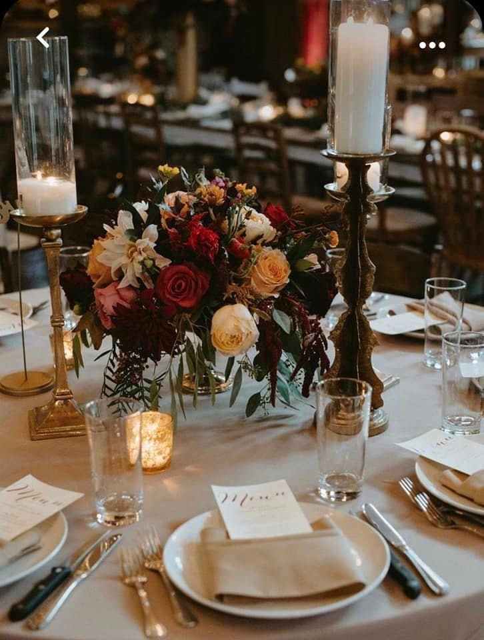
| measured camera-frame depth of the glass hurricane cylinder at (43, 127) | 6.1 ft |
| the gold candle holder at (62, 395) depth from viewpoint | 6.2 ft |
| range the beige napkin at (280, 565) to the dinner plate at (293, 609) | 0.2 ft |
